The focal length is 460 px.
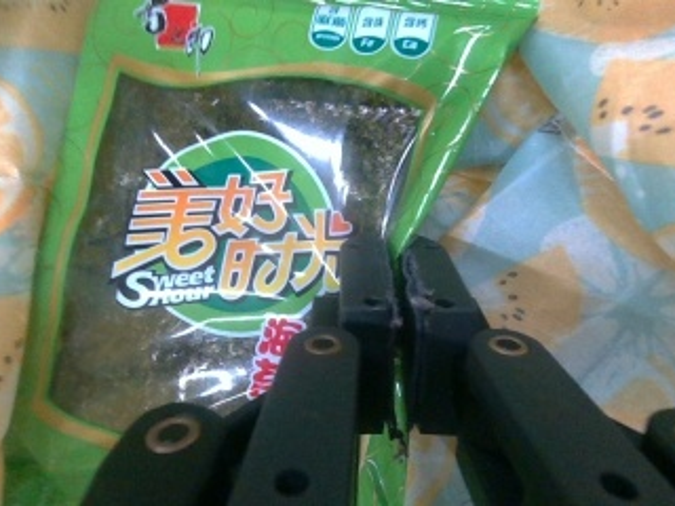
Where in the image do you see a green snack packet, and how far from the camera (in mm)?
(214, 230), 97 mm

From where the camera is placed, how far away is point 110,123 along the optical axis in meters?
0.103

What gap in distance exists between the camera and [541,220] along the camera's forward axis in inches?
3.53

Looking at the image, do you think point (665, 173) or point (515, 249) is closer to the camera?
point (665, 173)

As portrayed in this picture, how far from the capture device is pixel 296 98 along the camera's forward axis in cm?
9.9

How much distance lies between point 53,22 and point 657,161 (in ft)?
0.456

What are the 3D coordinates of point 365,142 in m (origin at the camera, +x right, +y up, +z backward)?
(0.006, 0.024, -0.098)

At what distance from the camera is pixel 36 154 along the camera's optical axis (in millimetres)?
111

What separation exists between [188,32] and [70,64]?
31 mm

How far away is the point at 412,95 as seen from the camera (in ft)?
0.311

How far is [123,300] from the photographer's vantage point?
0.096 metres

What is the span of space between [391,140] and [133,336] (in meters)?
0.068

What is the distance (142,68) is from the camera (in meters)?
0.103

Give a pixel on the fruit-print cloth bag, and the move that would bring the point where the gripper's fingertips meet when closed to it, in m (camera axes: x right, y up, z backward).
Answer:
[635,190], offset (0.037, 0.016, 0.040)

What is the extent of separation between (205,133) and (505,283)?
71mm

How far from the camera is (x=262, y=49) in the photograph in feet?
0.327

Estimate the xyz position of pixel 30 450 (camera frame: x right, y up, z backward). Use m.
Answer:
(-0.073, -0.047, -0.109)

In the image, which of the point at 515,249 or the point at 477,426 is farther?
the point at 515,249
